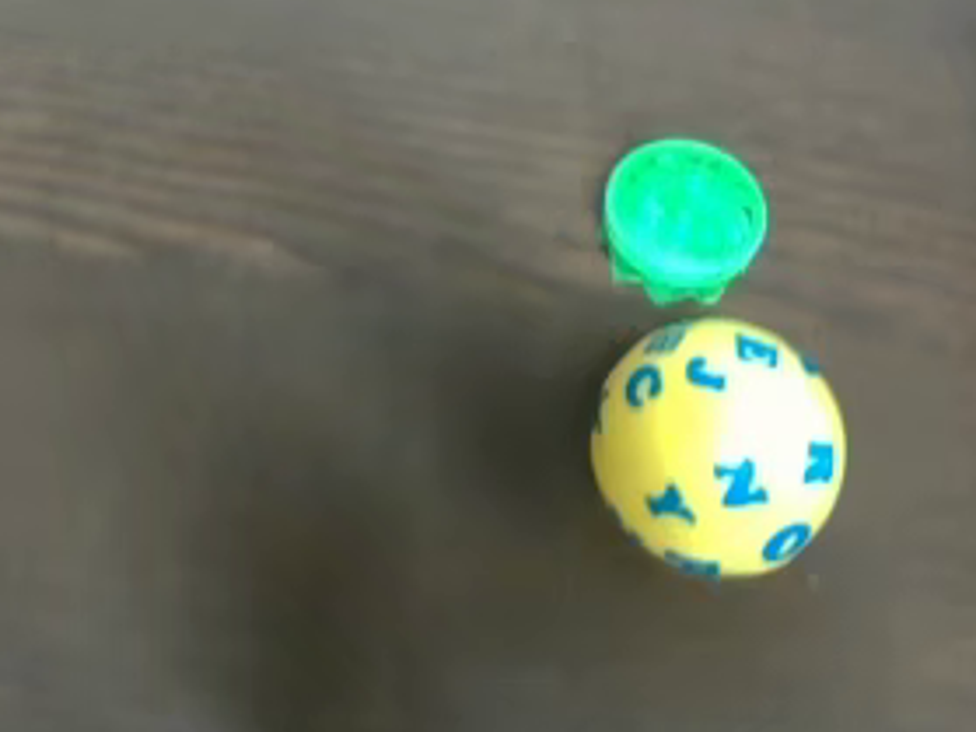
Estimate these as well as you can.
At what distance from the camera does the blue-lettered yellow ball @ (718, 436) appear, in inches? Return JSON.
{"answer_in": 10.8}
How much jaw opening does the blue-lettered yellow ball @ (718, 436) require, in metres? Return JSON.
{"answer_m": 0.063}
